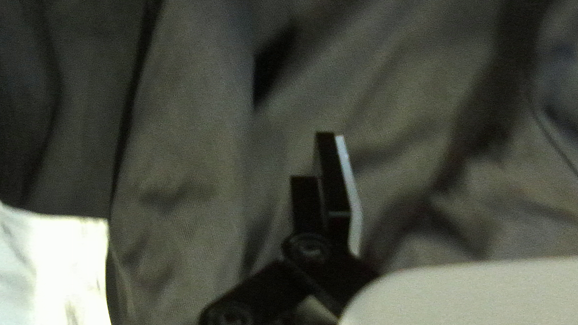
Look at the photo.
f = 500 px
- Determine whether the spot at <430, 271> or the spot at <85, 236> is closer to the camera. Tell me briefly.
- The spot at <430, 271> is closest.
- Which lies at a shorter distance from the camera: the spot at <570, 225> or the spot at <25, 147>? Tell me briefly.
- That's the spot at <570, 225>.
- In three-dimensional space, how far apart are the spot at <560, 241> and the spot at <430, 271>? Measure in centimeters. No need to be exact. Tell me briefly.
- Roughly 18 cm in a straight line.
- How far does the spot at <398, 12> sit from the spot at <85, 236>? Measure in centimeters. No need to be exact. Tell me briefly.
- It's about 22 cm.
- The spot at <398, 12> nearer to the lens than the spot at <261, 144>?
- yes
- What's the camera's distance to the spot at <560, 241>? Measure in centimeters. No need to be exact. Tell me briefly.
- Maybe 22 cm.
